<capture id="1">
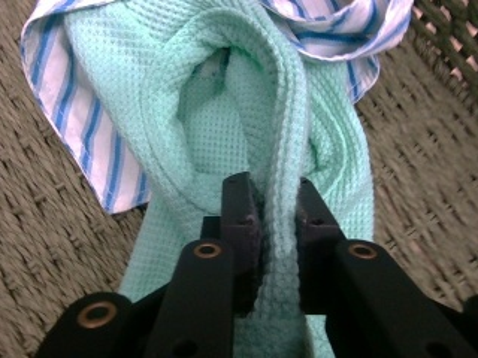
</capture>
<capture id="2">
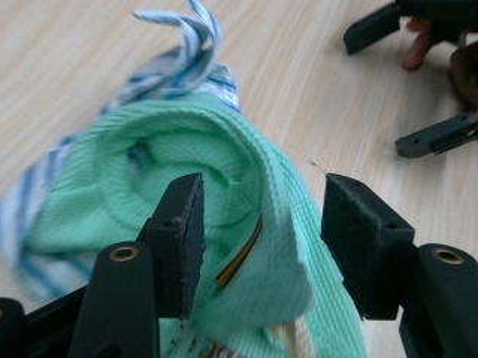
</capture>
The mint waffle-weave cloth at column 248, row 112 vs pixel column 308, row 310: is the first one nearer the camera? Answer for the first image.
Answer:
no
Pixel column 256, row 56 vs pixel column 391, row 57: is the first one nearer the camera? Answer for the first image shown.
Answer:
yes
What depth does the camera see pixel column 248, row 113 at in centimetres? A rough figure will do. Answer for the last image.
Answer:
20 cm
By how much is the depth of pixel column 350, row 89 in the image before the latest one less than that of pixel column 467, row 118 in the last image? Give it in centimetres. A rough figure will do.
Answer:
4 cm
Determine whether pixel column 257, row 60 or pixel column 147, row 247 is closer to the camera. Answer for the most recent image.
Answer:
pixel column 147, row 247
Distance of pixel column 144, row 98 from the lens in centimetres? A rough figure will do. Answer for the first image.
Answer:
12 cm
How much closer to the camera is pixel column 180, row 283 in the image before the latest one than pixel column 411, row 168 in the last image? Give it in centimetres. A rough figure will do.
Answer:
16 cm
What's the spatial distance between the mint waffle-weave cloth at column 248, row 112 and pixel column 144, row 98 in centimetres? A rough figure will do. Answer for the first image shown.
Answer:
4 cm
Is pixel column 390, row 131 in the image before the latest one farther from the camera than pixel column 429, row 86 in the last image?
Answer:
no
